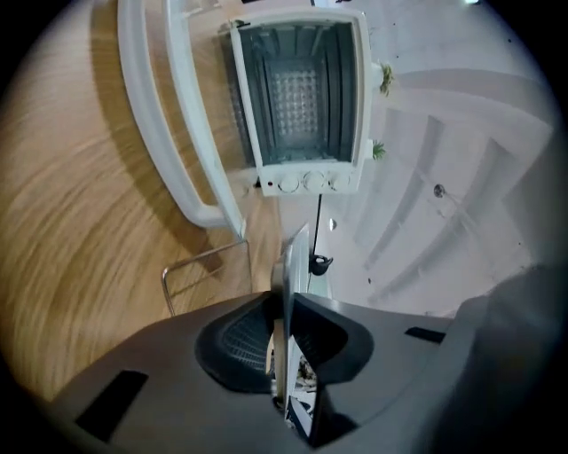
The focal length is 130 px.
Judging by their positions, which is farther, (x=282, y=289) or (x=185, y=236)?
(x=185, y=236)

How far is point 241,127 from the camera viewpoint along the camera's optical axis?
245 millimetres

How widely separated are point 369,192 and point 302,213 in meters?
4.590

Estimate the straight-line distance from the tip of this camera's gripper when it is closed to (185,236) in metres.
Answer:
0.115

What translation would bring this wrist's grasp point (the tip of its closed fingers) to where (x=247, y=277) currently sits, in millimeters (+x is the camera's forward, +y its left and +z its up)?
(170, 81, -58)

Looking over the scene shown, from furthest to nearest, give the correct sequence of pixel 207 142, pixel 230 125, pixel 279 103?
pixel 279 103
pixel 230 125
pixel 207 142

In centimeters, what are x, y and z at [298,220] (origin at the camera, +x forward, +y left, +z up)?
(83.6, -11.5, 4.6)

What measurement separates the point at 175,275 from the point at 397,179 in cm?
428.2

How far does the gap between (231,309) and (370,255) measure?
18.143 ft

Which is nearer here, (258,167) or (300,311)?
(300,311)

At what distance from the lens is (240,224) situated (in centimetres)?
14.3

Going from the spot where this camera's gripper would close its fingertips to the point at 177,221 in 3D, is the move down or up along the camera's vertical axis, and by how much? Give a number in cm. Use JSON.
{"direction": "up", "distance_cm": 6.0}

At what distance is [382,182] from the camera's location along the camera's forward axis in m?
3.314

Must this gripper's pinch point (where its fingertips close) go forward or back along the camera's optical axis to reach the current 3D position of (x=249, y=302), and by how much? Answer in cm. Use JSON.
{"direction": "back", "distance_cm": 3.1}

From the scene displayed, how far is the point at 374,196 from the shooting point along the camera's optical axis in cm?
388.3

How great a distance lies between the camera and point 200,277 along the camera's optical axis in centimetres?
13.8

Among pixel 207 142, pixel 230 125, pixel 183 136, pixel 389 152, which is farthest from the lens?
pixel 389 152

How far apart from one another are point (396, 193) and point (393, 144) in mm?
1295

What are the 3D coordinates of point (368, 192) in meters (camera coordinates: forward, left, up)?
(4.162, -3.134, 1.240)

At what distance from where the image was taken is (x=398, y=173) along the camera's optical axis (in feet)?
8.500

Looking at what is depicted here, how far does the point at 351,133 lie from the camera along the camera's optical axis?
0.236 meters

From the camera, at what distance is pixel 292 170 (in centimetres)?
29.0

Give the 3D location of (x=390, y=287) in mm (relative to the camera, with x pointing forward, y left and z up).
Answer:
(3083, -3260, -1777)

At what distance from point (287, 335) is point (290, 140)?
52.1cm

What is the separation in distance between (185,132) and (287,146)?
40.0cm

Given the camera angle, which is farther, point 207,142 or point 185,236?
point 185,236

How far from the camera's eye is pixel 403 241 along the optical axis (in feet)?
8.909
